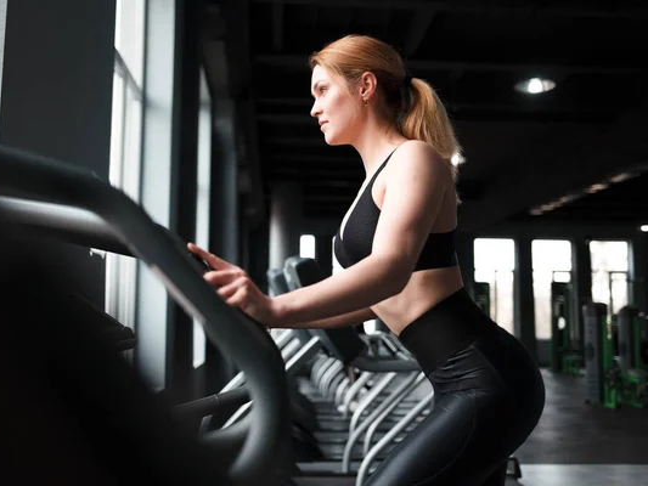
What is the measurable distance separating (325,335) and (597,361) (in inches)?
226

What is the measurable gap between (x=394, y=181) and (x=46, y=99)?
0.78 metres

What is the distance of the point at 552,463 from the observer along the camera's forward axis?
15.1 feet

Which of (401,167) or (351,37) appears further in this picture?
(351,37)

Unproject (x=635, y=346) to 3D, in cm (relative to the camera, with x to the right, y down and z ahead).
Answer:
(388, 130, 863)

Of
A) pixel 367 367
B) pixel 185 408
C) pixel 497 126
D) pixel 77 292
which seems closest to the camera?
pixel 77 292

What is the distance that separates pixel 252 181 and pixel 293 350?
6.97 m

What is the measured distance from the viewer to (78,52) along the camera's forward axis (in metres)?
1.69

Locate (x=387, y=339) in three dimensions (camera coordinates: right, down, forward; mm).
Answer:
(469, 718, 5112)

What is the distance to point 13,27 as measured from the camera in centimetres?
129

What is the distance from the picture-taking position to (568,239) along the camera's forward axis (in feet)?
52.6

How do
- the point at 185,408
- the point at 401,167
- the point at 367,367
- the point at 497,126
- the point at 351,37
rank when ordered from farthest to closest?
the point at 497,126, the point at 367,367, the point at 351,37, the point at 401,167, the point at 185,408

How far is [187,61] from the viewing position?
4.26 m

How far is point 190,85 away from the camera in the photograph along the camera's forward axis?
4286mm

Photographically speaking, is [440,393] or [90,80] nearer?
[440,393]

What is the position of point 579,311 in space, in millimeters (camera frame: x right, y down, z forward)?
(5316, 1431, 14392)

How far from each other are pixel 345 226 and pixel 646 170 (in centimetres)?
1023

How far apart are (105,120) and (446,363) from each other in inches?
48.4

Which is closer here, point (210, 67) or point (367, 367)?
point (367, 367)

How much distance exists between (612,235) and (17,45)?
16513mm

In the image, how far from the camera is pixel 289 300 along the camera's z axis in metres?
0.93

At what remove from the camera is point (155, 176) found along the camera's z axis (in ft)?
12.1

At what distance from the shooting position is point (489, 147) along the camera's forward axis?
34.1ft
